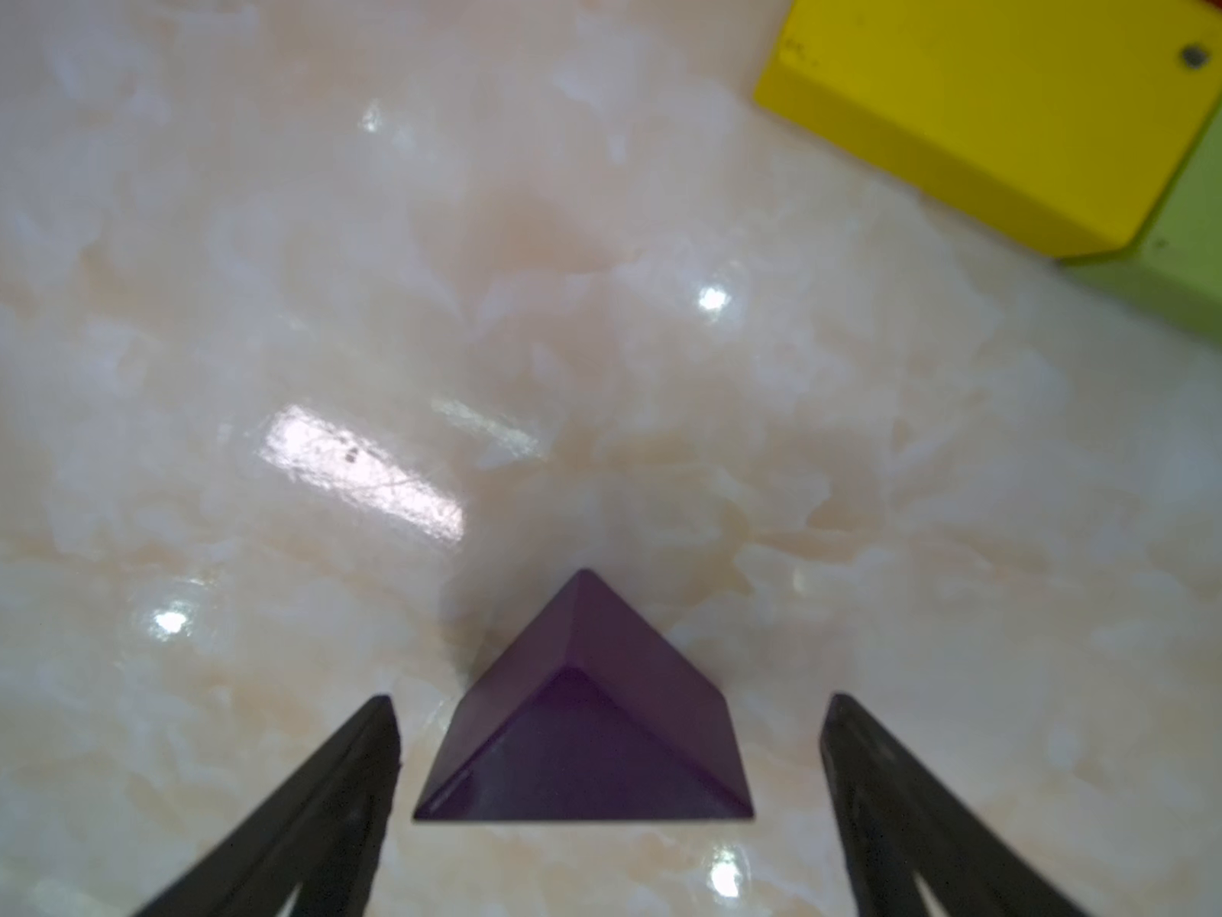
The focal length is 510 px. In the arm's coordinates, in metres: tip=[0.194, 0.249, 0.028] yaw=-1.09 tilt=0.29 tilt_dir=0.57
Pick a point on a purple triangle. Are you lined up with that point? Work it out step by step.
Purple triangle: pixel (582, 716)
Spot straight below the gripper: (612, 732)
Offset right in the image: about -0.005 m
Offset up in the image: about 0.012 m
Image right, in the arm's axes = (cos(yaw), sin(yaw)) = (cos(-1.09), sin(-1.09)) = (0.462, -0.887)
Image up, in the arm's axes = (-sin(yaw), cos(yaw)) = (0.887, 0.462)
Move = offset right * image right + offset up * image up = -0.005 * (0.462, -0.887) + 0.012 * (0.887, 0.462) = (0.008, 0.010) m
Target = tip + move = (0.194, 0.249) + (0.008, 0.010) = (0.202, 0.259) m
Distance to move = sqrt(0.008^2 + 0.010^2) = 0.013 m
Lined up (within 0.02 m)? 0.013 < 0.02, so yes
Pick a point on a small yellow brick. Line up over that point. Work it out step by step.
Small yellow brick: pixel (1006, 112)
Spot straight below the gripper: (612, 732)
Offset right in the image: about 0.058 m
Offset up in the image: about 0.097 m
Image right, in the arm's axes = (cos(yaw), sin(yaw)) = (cos(-1.09), sin(-1.09)) = (0.462, -0.887)
Image up, in the arm's axes = (-sin(yaw), cos(yaw)) = (0.887, 0.462)
Move = offset right * image right + offset up * image up = 0.058 * (0.462, -0.887) + 0.097 * (0.887, 0.462) = (0.113, -0.007) m
Target = tip + move = (0.194, 0.249) + (0.113, -0.007) = (0.307, 0.242) m
Distance to move = sqrt(0.113^2 + (-0.007)^2) = 0.113 m
Lined up to begin with (within 0.02 m)? 0.113 >= 0.02, so no
